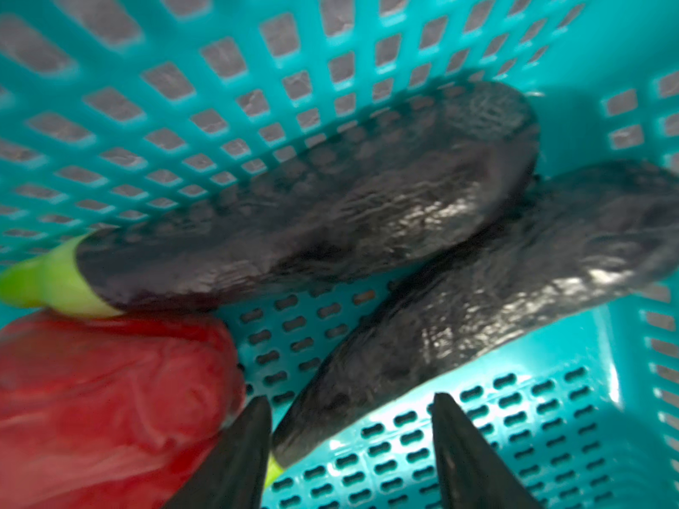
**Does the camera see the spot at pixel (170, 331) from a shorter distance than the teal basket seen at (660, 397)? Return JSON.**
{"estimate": true}

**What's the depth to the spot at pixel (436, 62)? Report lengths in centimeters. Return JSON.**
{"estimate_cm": 7.1}

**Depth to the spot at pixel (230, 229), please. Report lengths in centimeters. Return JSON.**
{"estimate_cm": 7.8}

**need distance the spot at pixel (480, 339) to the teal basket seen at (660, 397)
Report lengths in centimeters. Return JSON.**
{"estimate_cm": 9.5}

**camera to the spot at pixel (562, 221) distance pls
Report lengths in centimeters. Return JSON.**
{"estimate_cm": 7.6}

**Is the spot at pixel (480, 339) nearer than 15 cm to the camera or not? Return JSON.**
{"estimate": true}

